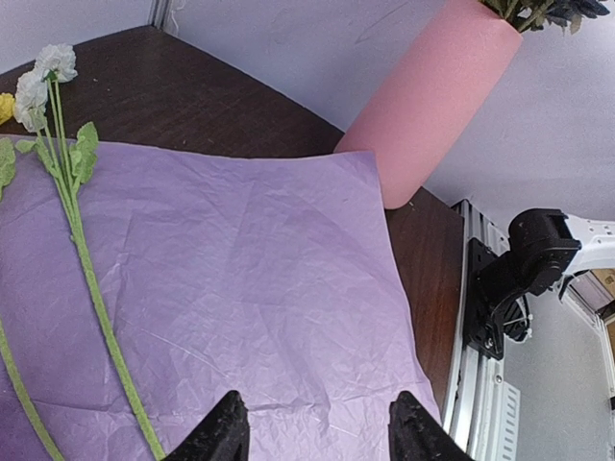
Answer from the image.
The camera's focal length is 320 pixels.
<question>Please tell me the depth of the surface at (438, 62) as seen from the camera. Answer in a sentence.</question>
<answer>From the viewpoint of this photo, the surface at (438, 62) is 272 millimeters away.</answer>
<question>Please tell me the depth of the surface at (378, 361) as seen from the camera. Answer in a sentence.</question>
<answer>From the viewpoint of this photo, the surface at (378, 361) is 264 millimeters away.</answer>
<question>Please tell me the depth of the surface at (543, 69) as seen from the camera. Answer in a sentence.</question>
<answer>From the viewpoint of this photo, the surface at (543, 69) is 359 millimeters away.</answer>
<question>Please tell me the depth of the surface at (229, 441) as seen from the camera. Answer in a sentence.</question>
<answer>From the viewpoint of this photo, the surface at (229, 441) is 74 millimeters away.</answer>
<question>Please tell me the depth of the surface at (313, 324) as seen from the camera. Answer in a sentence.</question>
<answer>From the viewpoint of this photo, the surface at (313, 324) is 266 millimeters away.</answer>
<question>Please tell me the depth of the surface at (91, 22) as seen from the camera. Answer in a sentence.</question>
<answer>From the viewpoint of this photo, the surface at (91, 22) is 381 millimeters away.</answer>
